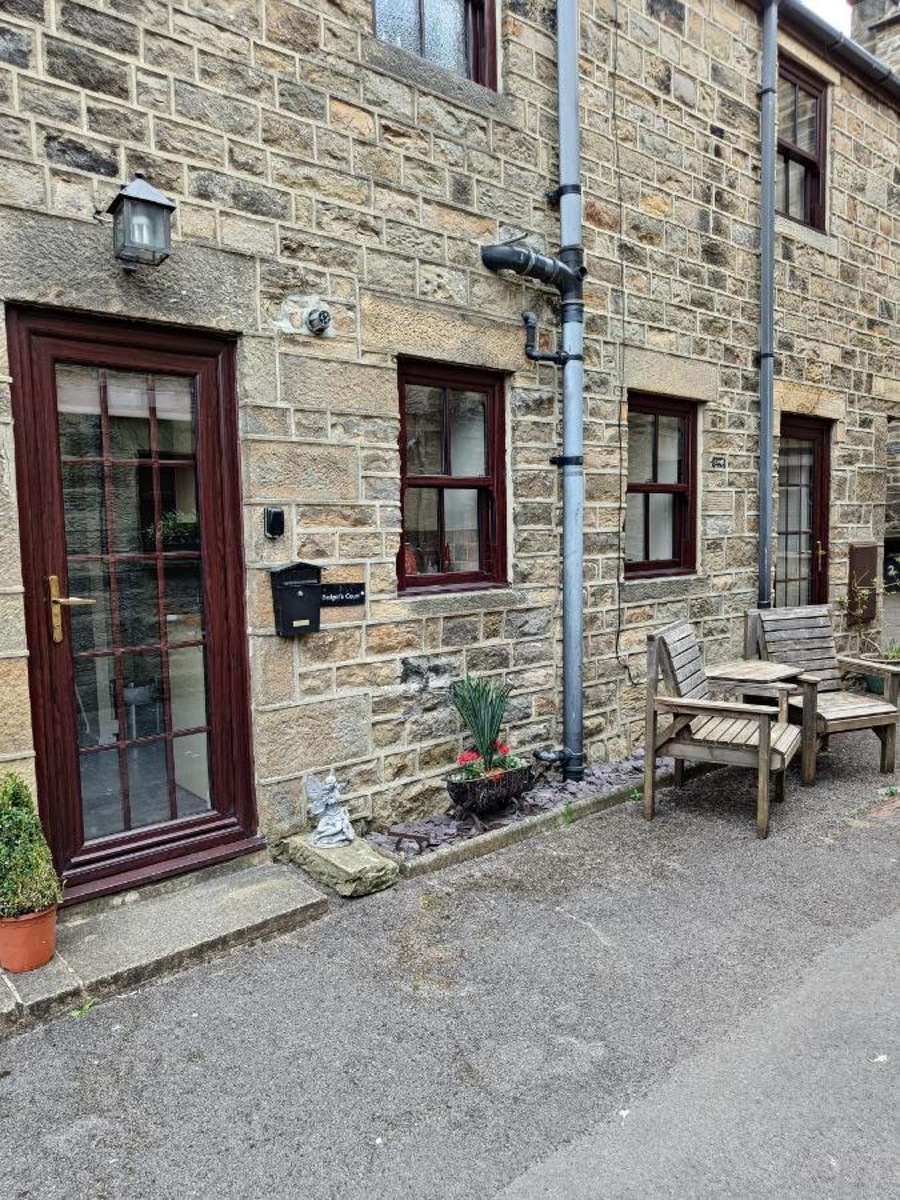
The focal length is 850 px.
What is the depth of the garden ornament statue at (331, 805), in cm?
413.3
